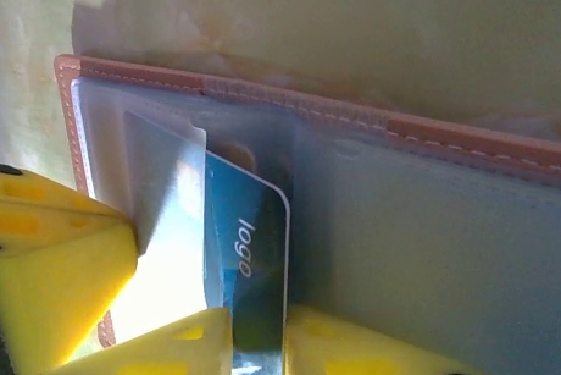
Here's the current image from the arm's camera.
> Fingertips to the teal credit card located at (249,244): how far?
2.0 cm.
